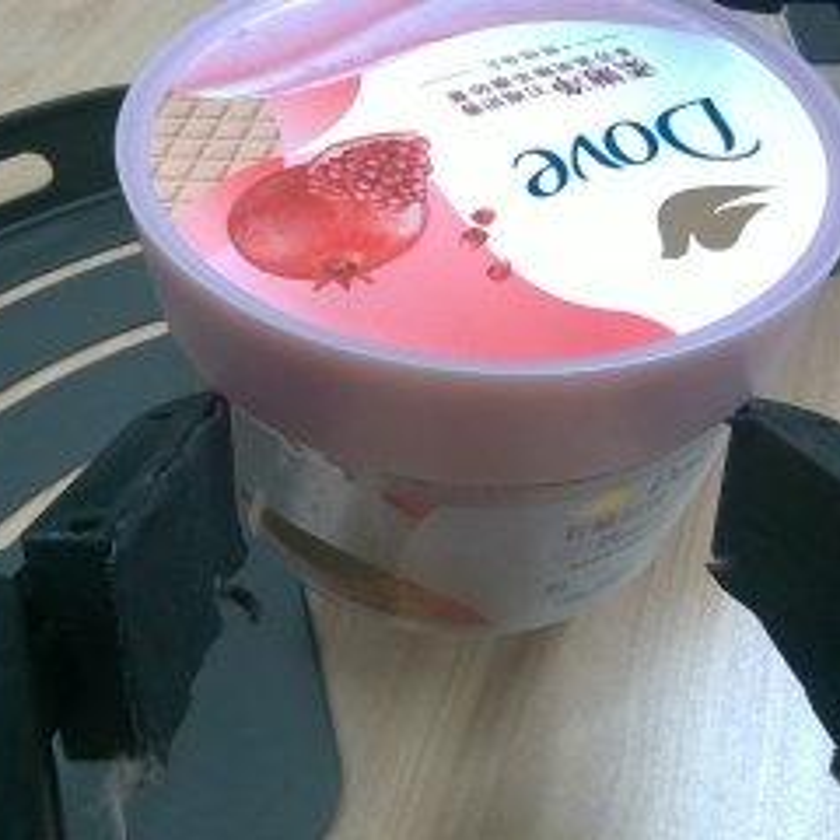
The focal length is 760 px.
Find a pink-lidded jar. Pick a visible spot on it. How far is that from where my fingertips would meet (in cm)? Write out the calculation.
Where the fingertips would meet: pixel (474, 471), depth ≈ 11.4 cm
Pink-lidded jar: pixel (495, 250), depth ≈ 7.7 cm
Forward = object depth - fingertip depth = 7.7 - 11.4 = -3.7 cm
Right of the fingertips ≈ -0.1 cm
Down from the fingertips ≈ -2.5 cm
Total distance = √(forward² + right² + down²) = √((-3.7)² + (-0.1)² + (-2.5)²) = 4.5 cm
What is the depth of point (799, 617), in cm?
7.8
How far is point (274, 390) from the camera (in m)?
0.080
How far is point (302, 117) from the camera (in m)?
0.090
